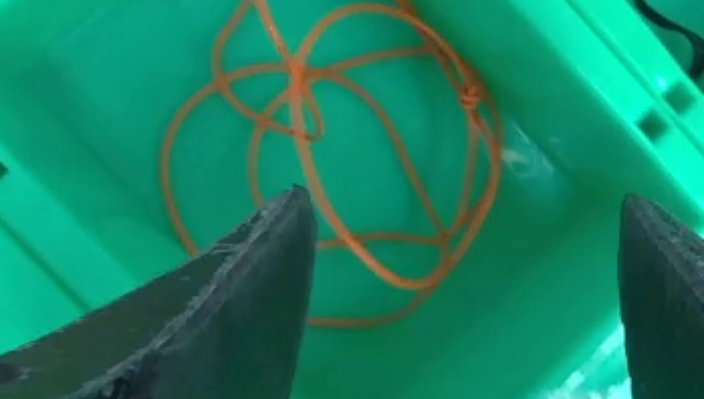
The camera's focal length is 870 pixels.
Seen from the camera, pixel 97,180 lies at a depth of 24 centimeters.
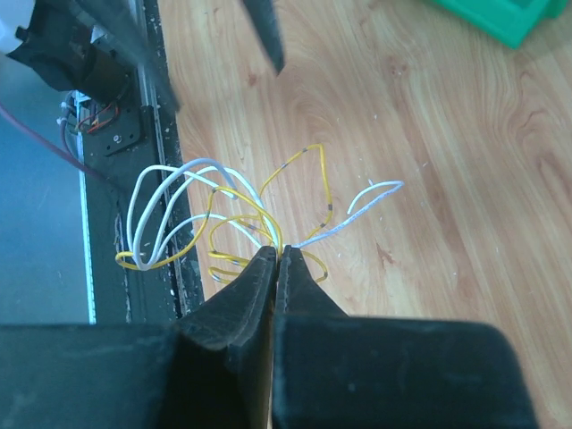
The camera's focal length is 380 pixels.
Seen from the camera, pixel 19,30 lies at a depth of 39 centimeters.
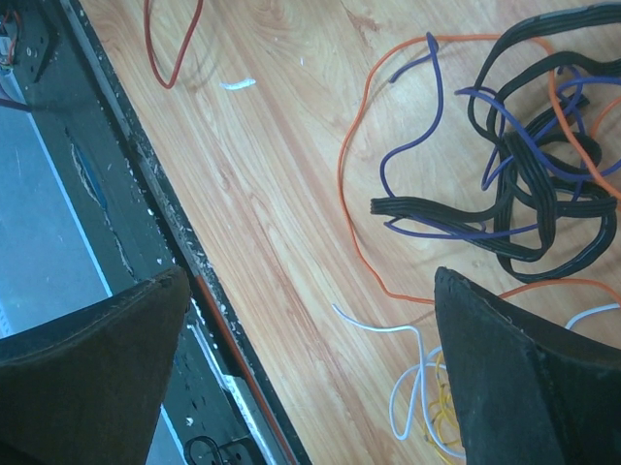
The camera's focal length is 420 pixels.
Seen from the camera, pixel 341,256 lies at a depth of 25 centimeters.
